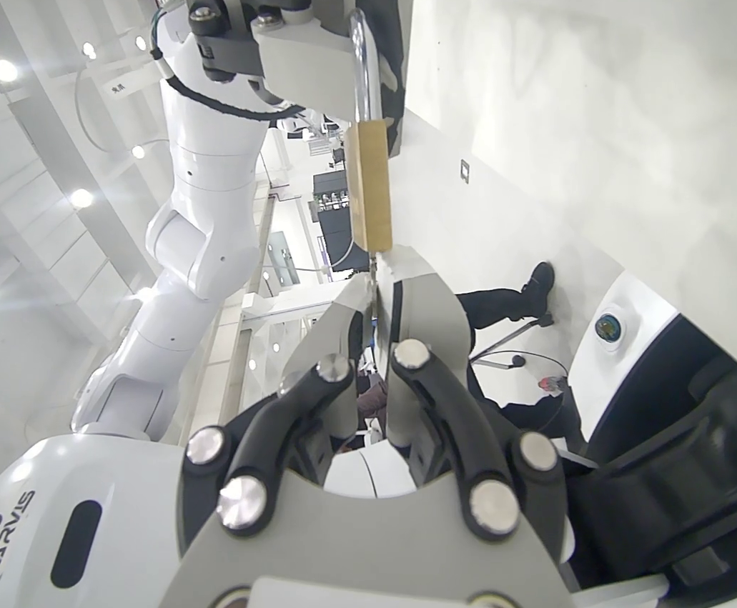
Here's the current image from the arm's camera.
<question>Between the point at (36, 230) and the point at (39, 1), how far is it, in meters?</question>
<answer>2.41 m</answer>
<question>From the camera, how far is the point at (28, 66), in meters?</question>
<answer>2.68 m</answer>
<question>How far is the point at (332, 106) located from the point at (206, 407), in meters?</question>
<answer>4.99 m</answer>
